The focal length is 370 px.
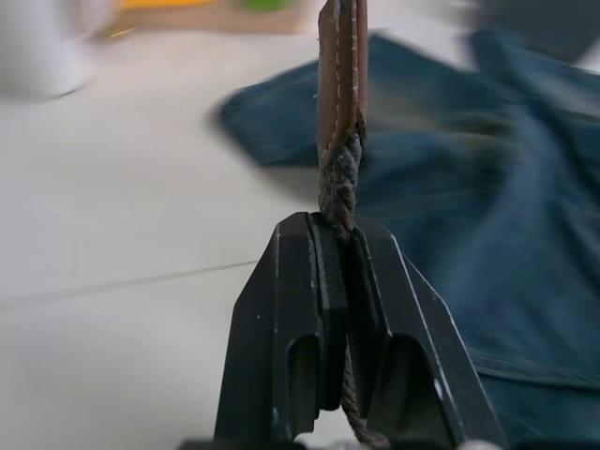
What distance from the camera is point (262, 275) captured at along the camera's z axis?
0.07 metres

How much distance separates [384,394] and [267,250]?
1.28 inches

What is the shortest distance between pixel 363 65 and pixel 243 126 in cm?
18.8

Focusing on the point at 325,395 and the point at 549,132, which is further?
the point at 549,132

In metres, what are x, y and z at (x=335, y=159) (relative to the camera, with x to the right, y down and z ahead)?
(0.007, -0.013, 0.073)

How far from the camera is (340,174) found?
0.240 ft

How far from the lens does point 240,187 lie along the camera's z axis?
21.9cm

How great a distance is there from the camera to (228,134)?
244 millimetres

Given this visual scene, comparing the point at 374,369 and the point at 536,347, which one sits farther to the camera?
the point at 536,347

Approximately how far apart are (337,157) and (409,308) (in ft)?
0.10

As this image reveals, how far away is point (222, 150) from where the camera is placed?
0.24m

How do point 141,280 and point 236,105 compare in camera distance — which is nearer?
point 141,280

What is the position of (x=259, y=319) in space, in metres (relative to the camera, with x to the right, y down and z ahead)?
(-0.007, 0.015, 0.060)

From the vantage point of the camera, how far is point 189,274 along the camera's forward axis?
0.590ft

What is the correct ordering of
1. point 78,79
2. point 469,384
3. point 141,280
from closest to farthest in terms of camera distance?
1. point 469,384
2. point 141,280
3. point 78,79

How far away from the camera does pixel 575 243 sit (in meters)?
0.24

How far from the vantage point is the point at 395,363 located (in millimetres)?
59

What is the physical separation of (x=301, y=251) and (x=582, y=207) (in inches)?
10.86

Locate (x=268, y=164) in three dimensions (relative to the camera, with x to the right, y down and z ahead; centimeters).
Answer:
(-2.0, -3.8, 23.4)

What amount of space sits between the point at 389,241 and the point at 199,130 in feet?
0.66

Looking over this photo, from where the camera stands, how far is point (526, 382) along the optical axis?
18.8cm

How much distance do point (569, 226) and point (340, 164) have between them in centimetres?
24.5

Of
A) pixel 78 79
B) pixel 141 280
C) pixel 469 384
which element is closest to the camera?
pixel 469 384
